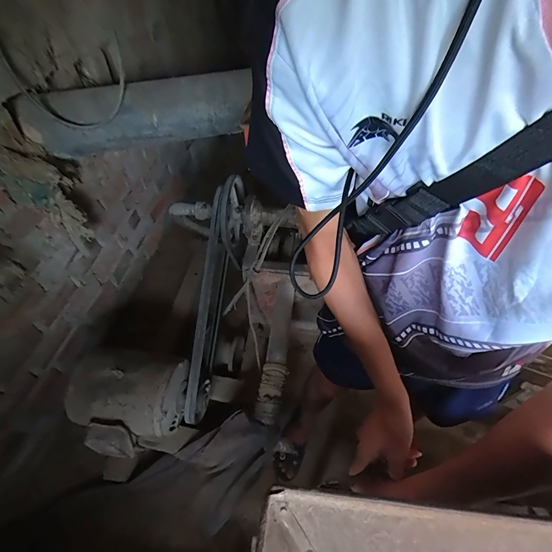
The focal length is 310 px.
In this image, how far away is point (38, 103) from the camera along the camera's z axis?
966 millimetres

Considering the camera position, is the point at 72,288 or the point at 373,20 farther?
the point at 72,288

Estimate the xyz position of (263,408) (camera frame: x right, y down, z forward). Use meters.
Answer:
(-0.036, 0.388, 0.917)

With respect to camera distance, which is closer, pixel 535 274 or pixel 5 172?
pixel 535 274

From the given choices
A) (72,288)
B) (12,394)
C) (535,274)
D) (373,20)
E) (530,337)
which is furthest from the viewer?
(72,288)

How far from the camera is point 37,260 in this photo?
1.069 m

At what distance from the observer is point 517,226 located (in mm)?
263

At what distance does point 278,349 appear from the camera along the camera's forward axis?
1022mm

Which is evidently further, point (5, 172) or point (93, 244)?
point (93, 244)

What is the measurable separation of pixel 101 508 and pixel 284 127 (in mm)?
1301

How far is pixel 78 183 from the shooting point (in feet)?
3.965

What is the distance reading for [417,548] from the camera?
287 mm

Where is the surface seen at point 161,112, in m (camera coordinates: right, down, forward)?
(-0.385, -0.550, 1.053)

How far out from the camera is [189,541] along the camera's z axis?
0.967m

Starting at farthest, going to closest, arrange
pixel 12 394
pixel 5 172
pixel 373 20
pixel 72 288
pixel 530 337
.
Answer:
pixel 72 288, pixel 12 394, pixel 5 172, pixel 530 337, pixel 373 20

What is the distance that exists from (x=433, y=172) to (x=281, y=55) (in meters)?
0.151

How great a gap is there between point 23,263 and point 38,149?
381 millimetres

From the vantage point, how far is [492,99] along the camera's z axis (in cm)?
18.4

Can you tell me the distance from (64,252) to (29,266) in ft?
0.507

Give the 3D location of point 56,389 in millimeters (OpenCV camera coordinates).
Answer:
(-833, 431, 1187)

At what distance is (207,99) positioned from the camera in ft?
3.587

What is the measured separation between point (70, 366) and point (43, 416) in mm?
191

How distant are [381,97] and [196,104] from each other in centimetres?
104.1
